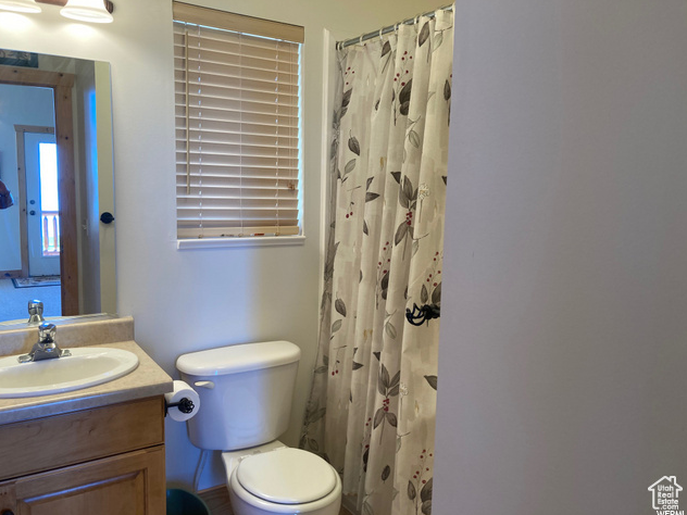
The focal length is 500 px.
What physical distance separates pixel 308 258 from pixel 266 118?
26.5 inches

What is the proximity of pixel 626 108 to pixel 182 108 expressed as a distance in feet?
6.22

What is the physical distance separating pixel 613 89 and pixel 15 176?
1.90 m

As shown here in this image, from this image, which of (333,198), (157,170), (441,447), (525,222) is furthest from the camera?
(333,198)

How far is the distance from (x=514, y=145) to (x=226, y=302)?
182cm

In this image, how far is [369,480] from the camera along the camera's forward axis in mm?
2057

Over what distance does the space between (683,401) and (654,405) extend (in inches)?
1.0

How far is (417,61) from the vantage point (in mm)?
1805

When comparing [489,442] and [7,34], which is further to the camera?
[7,34]

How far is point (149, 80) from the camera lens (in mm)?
1960

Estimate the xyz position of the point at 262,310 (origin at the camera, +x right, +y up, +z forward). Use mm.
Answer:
(-377, -245, 2340)

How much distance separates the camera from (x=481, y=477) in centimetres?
66

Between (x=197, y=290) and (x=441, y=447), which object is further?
(x=197, y=290)

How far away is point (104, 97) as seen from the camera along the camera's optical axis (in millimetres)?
1873

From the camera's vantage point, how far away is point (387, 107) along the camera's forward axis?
2.01 meters

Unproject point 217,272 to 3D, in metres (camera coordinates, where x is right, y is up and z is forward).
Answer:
(-0.55, -0.06, 2.20)

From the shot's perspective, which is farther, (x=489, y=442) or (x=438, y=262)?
(x=438, y=262)

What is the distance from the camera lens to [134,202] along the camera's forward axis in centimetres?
198

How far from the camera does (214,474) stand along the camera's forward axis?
7.61 ft

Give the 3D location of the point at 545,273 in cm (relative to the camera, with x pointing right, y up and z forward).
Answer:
(23, -2, 57)

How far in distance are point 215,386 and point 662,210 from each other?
1839 mm

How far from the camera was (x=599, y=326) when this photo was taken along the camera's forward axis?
52cm

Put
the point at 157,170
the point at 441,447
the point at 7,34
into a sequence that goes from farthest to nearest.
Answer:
the point at 157,170, the point at 7,34, the point at 441,447
